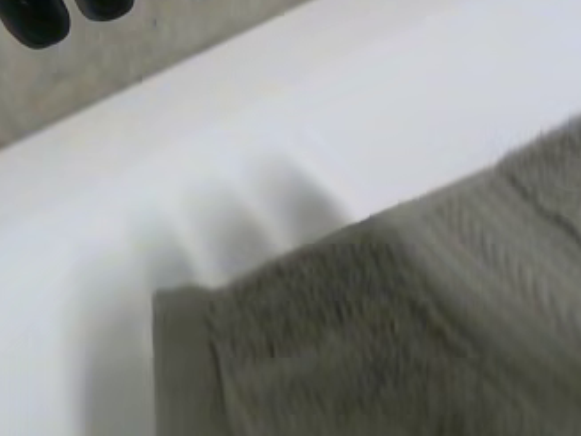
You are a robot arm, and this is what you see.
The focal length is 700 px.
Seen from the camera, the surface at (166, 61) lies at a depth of fifty-one centimetres.
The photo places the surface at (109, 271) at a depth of twenty-seven centimetres.
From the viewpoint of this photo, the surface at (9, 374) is twenty-three centimetres away.
